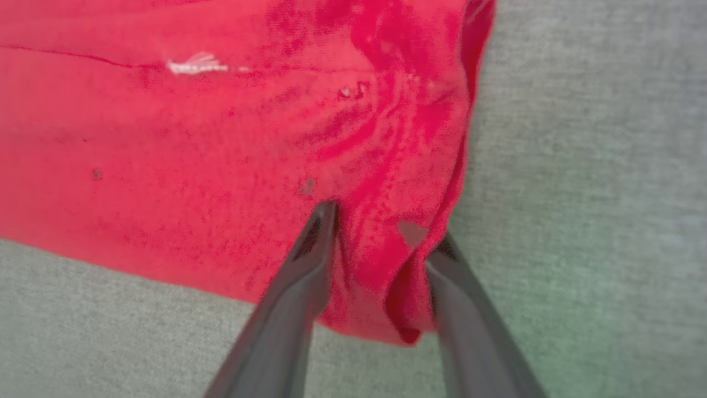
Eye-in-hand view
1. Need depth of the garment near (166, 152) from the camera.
116 millimetres
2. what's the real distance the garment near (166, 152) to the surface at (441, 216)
91 millimetres
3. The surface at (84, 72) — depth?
122 millimetres
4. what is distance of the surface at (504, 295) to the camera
92 millimetres
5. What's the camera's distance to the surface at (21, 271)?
144 millimetres
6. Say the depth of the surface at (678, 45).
76 millimetres
